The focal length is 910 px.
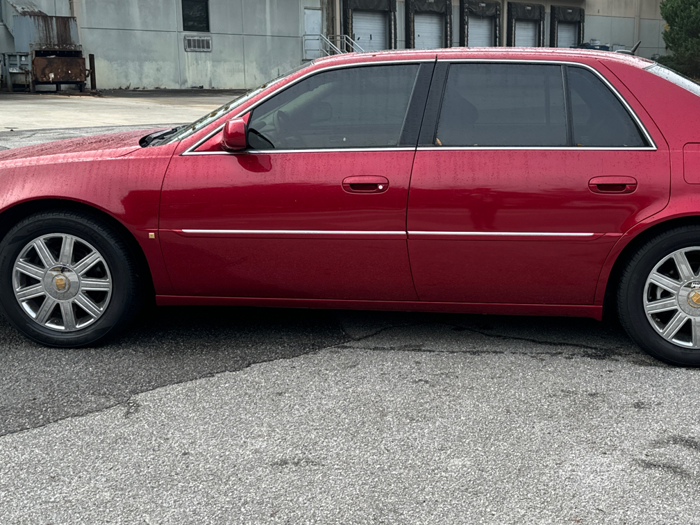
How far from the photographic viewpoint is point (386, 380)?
418 centimetres

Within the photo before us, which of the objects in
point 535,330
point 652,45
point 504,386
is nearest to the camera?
point 504,386

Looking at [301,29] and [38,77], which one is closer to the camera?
[38,77]

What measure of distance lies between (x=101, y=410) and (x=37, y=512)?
2.88 ft

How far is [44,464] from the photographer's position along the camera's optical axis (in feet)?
11.2

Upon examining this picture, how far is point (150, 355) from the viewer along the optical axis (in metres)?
4.60

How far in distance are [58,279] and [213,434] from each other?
4.91 feet

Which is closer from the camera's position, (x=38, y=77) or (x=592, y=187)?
(x=592, y=187)

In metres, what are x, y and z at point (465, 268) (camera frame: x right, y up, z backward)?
(0.56, -0.03, -4.34)

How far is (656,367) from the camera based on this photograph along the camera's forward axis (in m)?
4.26

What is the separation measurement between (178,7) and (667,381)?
2869 centimetres

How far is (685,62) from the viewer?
3979cm

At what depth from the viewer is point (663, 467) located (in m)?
3.24

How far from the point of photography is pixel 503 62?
4428mm

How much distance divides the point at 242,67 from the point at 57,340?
2861cm

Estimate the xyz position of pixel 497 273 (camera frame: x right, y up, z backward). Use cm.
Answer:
(71, -6, -433)

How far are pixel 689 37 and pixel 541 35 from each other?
6.74 meters

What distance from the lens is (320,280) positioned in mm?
4518

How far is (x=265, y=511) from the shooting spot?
3021 mm

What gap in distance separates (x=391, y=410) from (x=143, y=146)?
1.96m

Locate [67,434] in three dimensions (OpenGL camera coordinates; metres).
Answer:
(-1.09, -0.67, -3.67)

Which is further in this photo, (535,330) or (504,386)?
(535,330)

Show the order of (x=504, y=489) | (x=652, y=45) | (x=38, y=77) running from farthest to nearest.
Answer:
1. (x=652, y=45)
2. (x=38, y=77)
3. (x=504, y=489)
